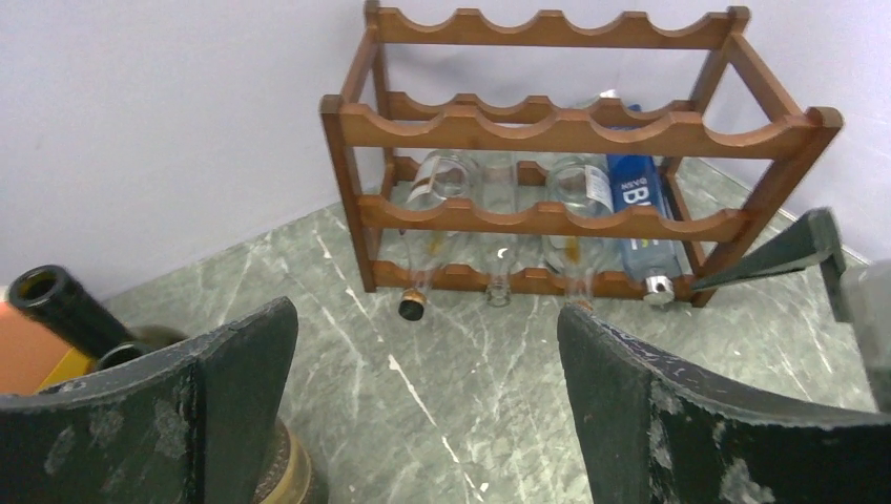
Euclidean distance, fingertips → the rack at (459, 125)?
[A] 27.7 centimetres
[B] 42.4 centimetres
A
